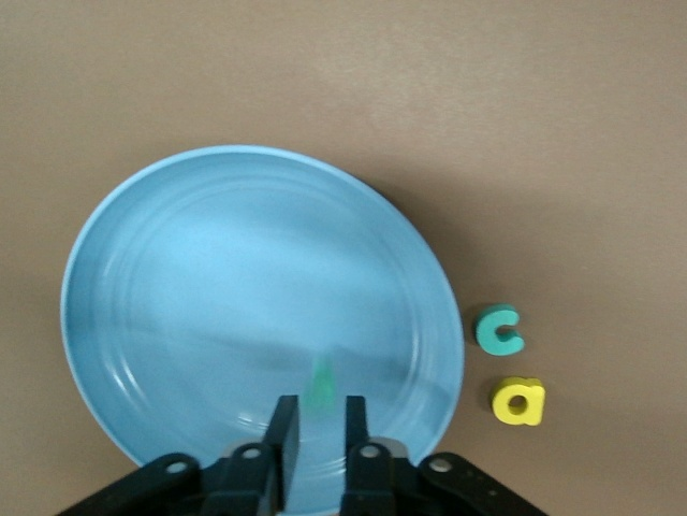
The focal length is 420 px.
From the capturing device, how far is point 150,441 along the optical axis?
0.756 feet

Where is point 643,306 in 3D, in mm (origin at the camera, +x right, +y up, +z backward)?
(144, -21, -200)

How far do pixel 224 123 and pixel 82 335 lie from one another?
131mm

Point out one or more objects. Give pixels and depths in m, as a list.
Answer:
- blue plate (214, 290): 0.214 m
- blurred teal letter (320, 386): 0.223 m

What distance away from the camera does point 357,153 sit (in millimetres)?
193

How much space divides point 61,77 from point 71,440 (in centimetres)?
21.2

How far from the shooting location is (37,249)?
0.736 feet

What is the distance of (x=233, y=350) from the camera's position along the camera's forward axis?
0.22 m

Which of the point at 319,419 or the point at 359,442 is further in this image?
the point at 319,419

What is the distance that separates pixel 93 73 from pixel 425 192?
6.56 inches

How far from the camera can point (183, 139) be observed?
200 millimetres

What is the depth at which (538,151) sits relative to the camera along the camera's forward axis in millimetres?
185

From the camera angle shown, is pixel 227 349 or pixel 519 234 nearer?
pixel 519 234

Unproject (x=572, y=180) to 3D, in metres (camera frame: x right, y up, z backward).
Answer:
(0.102, 0.038, -0.187)

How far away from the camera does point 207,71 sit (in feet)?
0.62

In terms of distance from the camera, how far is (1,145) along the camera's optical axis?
20.9 cm

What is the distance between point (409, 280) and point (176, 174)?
0.12 meters
